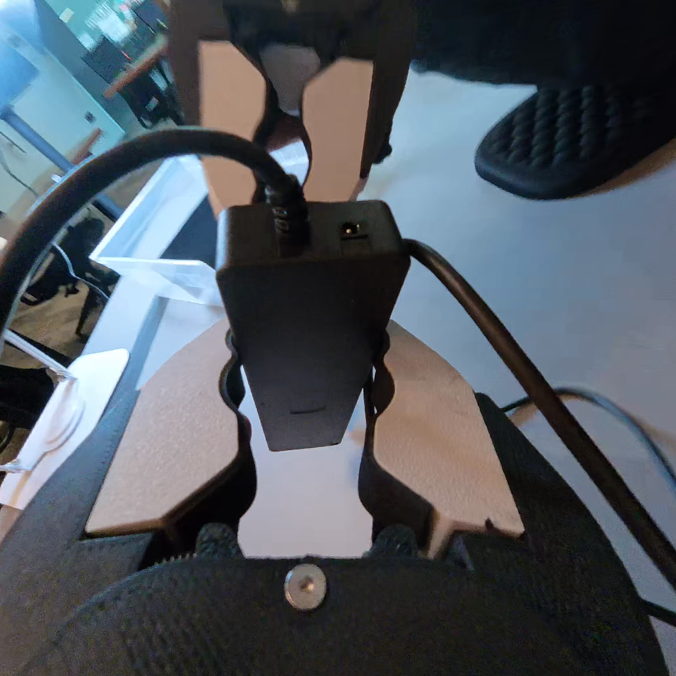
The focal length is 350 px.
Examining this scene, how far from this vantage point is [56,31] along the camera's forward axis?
4429 mm

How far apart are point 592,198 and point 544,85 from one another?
0.094m

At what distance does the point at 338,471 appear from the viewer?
257 millimetres

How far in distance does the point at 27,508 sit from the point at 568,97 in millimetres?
443

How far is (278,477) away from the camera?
0.274 metres

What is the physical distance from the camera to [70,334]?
2.419 m

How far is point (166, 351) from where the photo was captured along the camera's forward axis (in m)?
0.444

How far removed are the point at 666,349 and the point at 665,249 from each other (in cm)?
7.2

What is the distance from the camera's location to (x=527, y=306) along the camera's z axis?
262 mm

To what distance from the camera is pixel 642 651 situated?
0.050m

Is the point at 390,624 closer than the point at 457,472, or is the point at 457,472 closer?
the point at 390,624

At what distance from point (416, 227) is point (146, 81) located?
352.6 centimetres

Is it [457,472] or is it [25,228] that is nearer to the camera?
[25,228]

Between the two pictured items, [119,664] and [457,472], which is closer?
[119,664]

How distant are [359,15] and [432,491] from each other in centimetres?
16.3

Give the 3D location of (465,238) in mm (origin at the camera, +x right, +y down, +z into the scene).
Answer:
(110, -86, 320)

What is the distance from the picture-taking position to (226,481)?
6.7cm

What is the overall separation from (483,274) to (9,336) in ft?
1.805

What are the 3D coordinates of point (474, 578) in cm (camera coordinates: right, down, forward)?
(2.0, 3.5, 5.2)

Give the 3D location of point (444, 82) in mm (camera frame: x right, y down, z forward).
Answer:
(133, -326, 473)

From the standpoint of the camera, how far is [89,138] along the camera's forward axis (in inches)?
69.72
